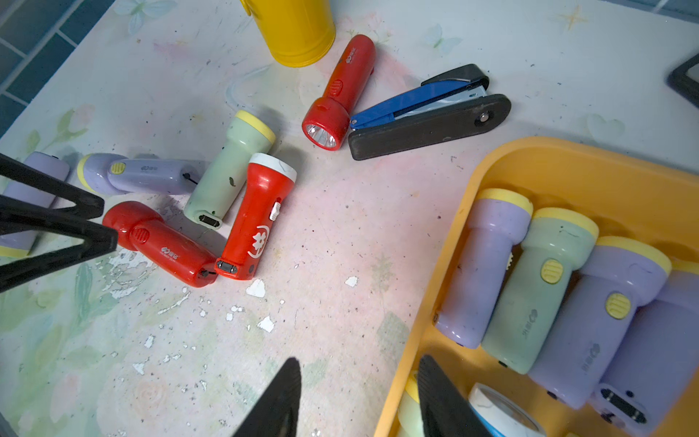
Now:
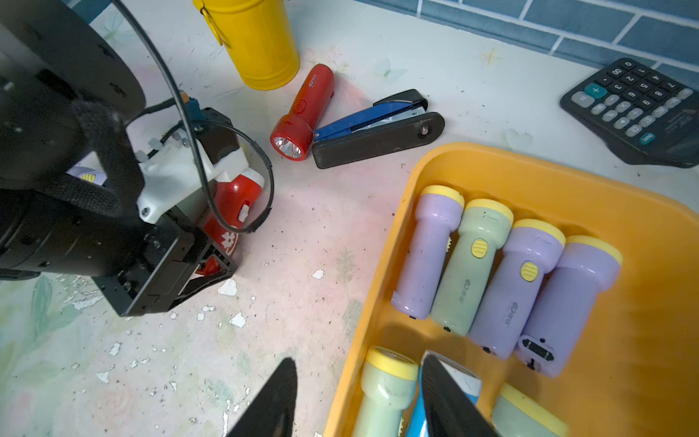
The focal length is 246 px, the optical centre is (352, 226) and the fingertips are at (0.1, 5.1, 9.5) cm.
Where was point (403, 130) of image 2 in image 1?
[458, 116]
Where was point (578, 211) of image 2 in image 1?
[682, 227]
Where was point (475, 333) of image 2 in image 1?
[538, 373]
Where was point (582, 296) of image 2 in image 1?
[689, 345]
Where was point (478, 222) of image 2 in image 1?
[552, 238]
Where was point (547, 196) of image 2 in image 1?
[641, 206]
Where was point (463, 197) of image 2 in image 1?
[532, 204]
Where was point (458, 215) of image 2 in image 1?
[524, 226]
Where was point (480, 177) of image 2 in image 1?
[554, 179]
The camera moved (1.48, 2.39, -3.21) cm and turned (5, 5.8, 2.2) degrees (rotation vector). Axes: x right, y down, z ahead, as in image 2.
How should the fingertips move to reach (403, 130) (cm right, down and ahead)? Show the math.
In image 1: (458, 116)
Lens distortion: small
With the camera's turn undone = (458, 116) rotated by (-5, -5.8, -2.2) degrees = (423, 141)
Parallax in x = 423 - 403 = 20 px
Pixels from centre = 423 - 352 = 71 px
Depth = (focal length * move right - pixels from centre * move ahead) / parallax = (246 * 1.48 - 71 * (-3.21)) / 20 = (364.08 - (-227.91)) / 20 = 591.99 / 20 = 29.6 cm
Right of the camera: about 6.2 cm
Down from the camera: about -10.8 cm
From the fingertips = (right, down, depth) - fingertips = (6.2, -10.8, 29.6) - (0.1, 5.1, 9.5) = (6.1, -15.9, 20.1) cm
Between the fingers? no
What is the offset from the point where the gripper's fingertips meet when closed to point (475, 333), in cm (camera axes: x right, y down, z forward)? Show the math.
In image 1: (538, 373)
Lens distortion: small
With the camera's turn undone = (538, 373) rotated by (-5, -5.8, -2.2) degrees = (516, 385)
Parallax in y = 385 - 333 = 52 px
Pixels from centre = 385 - 226 = 159 px
Depth = (focal length * move down - pixels from centre * move ahead) / parallax = (246 * 2.39 - 159 * (-3.21)) / 52 = (587.94 - (-510.39)) / 52 = 1098.33 / 52 = 21.1 cm
Right of the camera: about 10.6 cm
Down from the camera: about 8.6 cm
From the fingertips = (right, down, depth) - fingertips = (10.6, 8.6, 21.1) - (0.1, 5.1, 9.5) = (10.5, 3.5, 11.6) cm
Between the fingers? no
